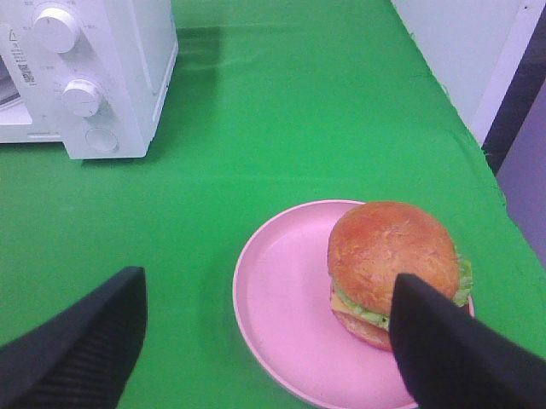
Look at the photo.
How far into the scene is pixel column 496, row 48, counting from the camera?
A. 30 inches
B. 20 inches
C. 43 inches
D. 14 inches
B
which of pixel column 147, row 95 and pixel column 432, row 37 does the camera see from farther away
A. pixel column 432, row 37
B. pixel column 147, row 95
A
How far is pixel column 6, row 373 to pixel column 496, row 48?
A. 13 inches
B. 23 inches
C. 7 inches
B
Depth of pixel column 440, row 41 from the viewer?
A. 27 inches
B. 12 inches
A
ok so pixel column 507, row 319 and pixel column 6, row 373, which one is further away from the camera in this shot
A. pixel column 507, row 319
B. pixel column 6, row 373
A
Estimate, in the real 3D scene, the distance from pixel column 147, row 95 to pixel column 267, row 189.
A. 2 inches
B. 15 inches
C. 8 inches
D. 4 inches
C
What's the depth to pixel column 267, row 189?
A. 20 inches
B. 10 inches
C. 40 inches
A
